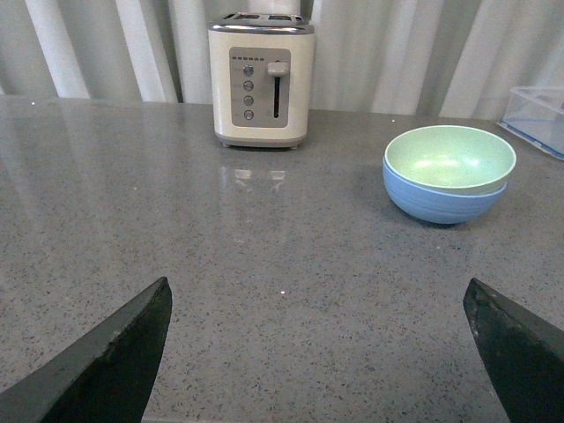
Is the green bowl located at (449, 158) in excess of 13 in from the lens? yes
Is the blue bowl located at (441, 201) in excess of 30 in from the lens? no
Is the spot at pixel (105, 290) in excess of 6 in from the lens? yes
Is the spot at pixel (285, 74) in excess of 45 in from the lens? no
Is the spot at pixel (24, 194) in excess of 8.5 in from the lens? yes
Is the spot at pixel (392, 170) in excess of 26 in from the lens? no
